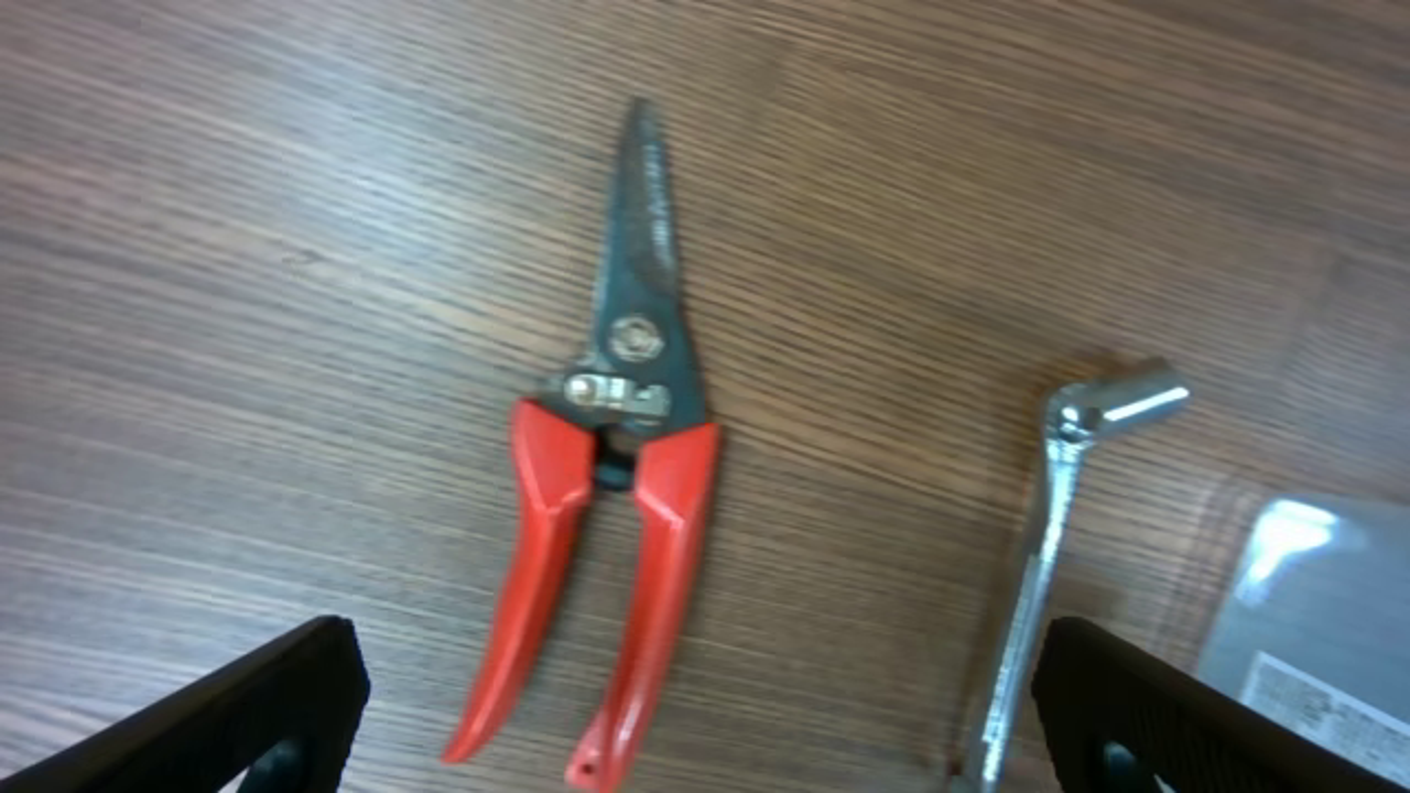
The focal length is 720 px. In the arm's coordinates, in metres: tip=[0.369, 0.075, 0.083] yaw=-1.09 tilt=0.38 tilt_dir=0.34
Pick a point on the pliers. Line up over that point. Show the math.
Pliers: at (613, 428)
Where the gripper would land: (683, 512)
Offset right in the picture ≈ -0.017 m
Offset up in the picture ≈ 0.020 m
Picture right, in the arm's axes = (cos(yaw), sin(yaw)) = (cos(-1.09), sin(-1.09)) = (0.462, -0.887)
Picture up, in the arm's axes = (-sin(yaw), cos(yaw)) = (0.887, 0.462)
Move = offset right · picture right + offset up · picture up = -0.017 · (0.462, -0.887) + 0.020 · (0.887, 0.462) = (0.010, 0.024) m
New position = tip + move = (0.369, 0.075) + (0.010, 0.024) = (0.379, 0.099) m
Distance to move = √(0.010² + 0.024²) = 0.026 m
Lined up to begin with (within 0.02 m)? 0.026 ≥ 0.02, so no
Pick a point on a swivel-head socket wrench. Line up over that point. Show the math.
Swivel-head socket wrench: at (1093, 408)
Where the gripper would land: (683, 512)
Offset right in the picture ≈ 0.106 m
Offset up in the picture ≈ 0.026 m
Picture right, in the arm's axes = (cos(yaw), sin(yaw)) = (cos(-1.09), sin(-1.09)) = (0.462, -0.887)
Picture up, in the arm's axes = (-sin(yaw), cos(yaw)) = (0.887, 0.462)
Move = offset right · picture right + offset up · picture up = 0.106 · (0.462, -0.887) + 0.026 · (0.887, 0.462) = (0.072, -0.082) m
New position = tip + move = (0.369, 0.075) + (0.072, -0.082) = (0.441, -0.007) m
Distance to move = √(0.072² + (-0.082)²) = 0.109 m
Lined up to begin with (within 0.02 m)? 0.109 ≥ 0.02, so no
